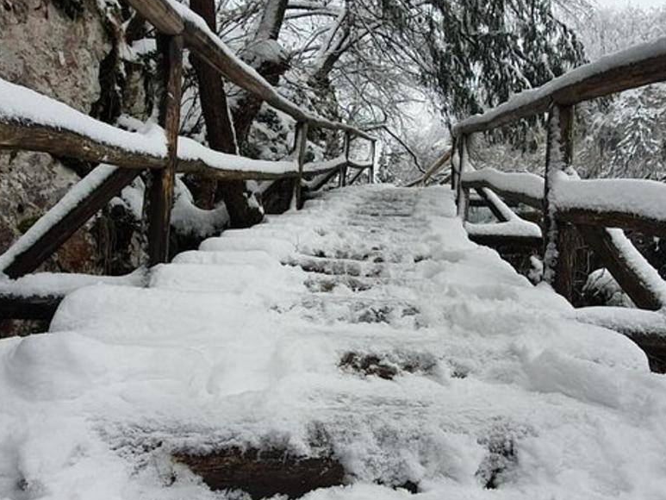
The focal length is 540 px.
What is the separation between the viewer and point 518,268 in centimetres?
494

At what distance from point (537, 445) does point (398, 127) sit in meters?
13.9

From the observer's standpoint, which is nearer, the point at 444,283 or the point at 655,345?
the point at 655,345

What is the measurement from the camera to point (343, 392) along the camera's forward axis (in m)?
1.37

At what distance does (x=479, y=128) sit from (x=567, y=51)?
3.53 metres

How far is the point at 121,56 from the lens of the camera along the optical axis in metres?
3.91

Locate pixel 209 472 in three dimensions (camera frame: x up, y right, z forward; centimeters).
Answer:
(-44, -24, 107)

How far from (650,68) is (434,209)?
128 inches

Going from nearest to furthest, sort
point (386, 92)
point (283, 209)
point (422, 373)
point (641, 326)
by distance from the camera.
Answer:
point (422, 373) → point (641, 326) → point (283, 209) → point (386, 92)

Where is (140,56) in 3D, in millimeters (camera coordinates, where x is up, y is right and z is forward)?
(1650, -1633, 4604)

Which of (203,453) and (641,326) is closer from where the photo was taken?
(203,453)

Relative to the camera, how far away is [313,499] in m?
1.01

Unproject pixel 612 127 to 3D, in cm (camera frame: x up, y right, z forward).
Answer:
(276, 628, 1189)

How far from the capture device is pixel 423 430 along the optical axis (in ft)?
3.80

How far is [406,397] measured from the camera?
1377mm

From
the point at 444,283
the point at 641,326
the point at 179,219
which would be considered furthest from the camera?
the point at 179,219

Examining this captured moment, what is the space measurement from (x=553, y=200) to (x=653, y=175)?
537 cm

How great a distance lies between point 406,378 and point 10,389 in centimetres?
97

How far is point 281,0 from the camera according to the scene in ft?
19.4

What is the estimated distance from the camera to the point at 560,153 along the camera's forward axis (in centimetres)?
241

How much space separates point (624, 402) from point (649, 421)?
86 mm

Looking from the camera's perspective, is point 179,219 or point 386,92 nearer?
point 179,219

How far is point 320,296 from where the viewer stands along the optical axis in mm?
2227
